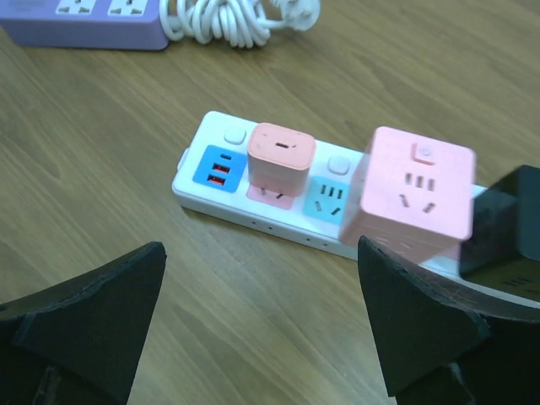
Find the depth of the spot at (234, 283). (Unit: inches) 9.7 in
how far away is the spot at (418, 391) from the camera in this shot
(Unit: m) 0.088 m
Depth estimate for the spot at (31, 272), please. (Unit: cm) 24.3 cm
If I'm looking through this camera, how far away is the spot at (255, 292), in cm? 24.4 cm
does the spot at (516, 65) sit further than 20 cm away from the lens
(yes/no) yes
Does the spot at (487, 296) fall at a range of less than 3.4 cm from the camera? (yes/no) no
